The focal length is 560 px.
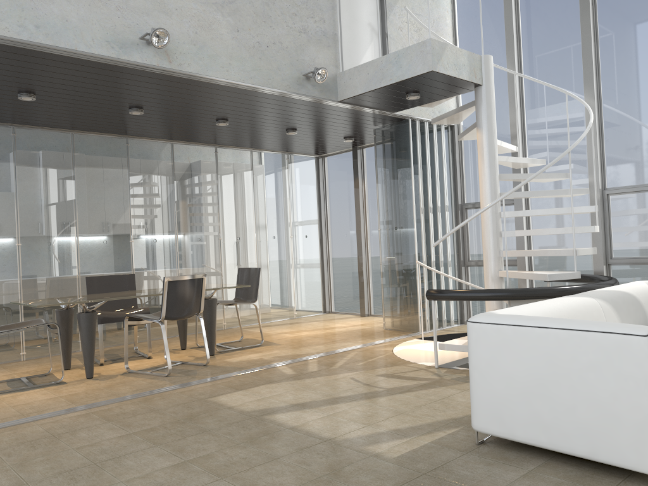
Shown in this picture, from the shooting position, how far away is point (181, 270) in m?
7.80

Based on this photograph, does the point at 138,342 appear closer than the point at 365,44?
No

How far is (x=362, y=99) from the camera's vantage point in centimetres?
605

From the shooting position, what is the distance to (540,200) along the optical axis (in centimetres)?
680

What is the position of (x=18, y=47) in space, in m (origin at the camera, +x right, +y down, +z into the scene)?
(-2.24, -1.44, 4.12)

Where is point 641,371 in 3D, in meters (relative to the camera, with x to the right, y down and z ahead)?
(1.35, 0.55, 2.40)

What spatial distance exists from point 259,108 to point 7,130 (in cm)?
289

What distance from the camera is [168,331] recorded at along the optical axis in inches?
300

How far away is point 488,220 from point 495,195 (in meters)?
0.26

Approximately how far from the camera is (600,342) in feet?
8.25

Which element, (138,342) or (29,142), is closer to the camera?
(29,142)

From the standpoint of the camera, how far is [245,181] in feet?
28.1

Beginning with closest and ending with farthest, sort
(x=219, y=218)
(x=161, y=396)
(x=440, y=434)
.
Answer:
(x=440, y=434) < (x=161, y=396) < (x=219, y=218)

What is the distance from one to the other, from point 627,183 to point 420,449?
4.46 m

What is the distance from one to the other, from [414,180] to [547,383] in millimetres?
4645

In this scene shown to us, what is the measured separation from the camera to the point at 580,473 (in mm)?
2638

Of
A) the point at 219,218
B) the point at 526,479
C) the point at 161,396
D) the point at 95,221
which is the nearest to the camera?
the point at 526,479

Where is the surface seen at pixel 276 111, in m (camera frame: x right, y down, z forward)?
(-0.53, -1.50, 6.36)

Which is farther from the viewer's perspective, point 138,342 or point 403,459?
point 138,342

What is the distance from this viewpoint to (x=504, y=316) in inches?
116

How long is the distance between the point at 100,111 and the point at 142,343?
9.72 ft

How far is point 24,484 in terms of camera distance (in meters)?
2.83

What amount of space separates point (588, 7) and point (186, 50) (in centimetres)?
443
